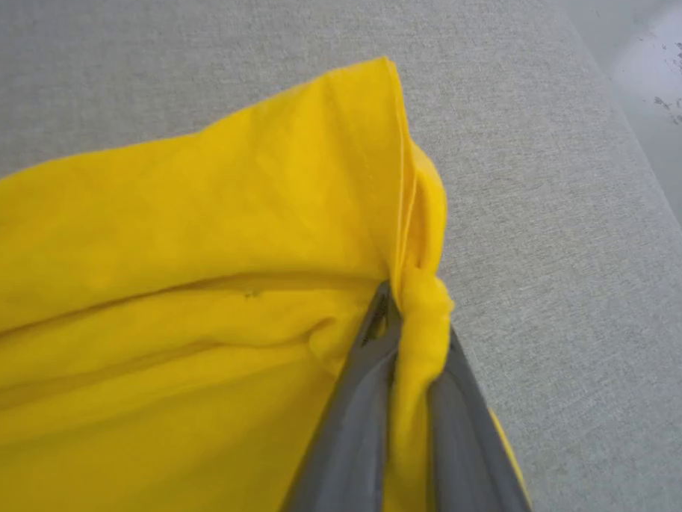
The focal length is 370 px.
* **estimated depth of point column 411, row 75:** 6.9 in.
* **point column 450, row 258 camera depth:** 5.9 in.
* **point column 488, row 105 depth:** 7.1 in.
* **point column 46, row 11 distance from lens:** 6.1 in.
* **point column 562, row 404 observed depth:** 5.5 in.
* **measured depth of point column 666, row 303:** 6.4 in.
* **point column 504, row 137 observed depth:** 7.0 in.
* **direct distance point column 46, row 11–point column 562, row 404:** 10.3 in.
